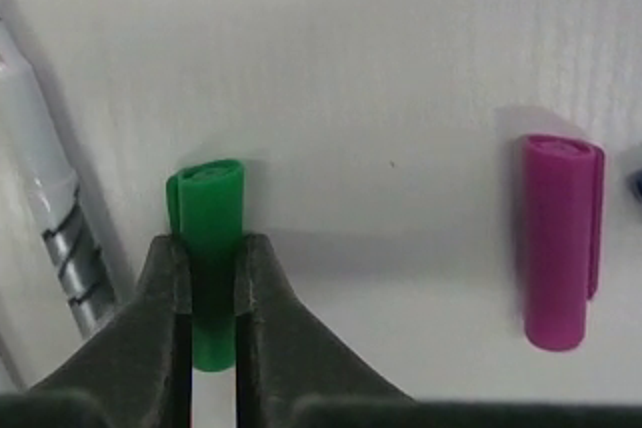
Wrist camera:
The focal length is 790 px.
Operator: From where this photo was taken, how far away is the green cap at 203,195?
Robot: From where the picture was taken, the green cap at 203,195 is about 132 millimetres away.
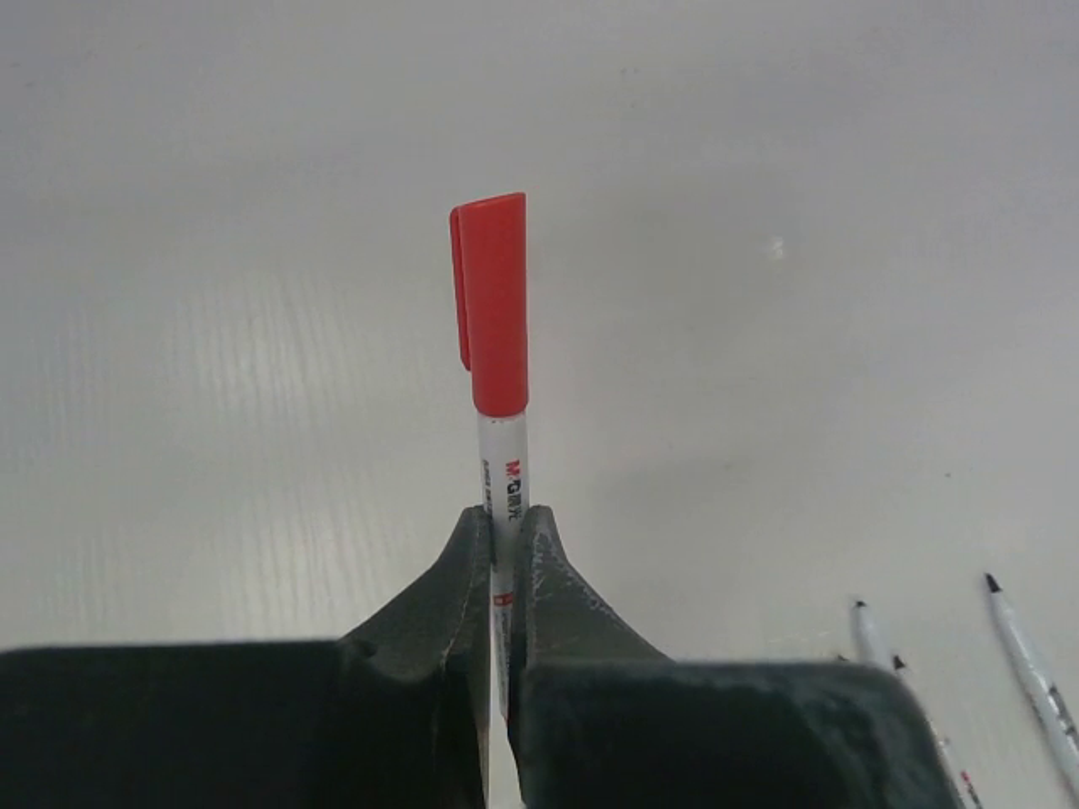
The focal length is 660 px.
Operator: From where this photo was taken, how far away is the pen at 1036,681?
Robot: From where the picture was taken, the pen at 1036,681 is about 243 millimetres away.
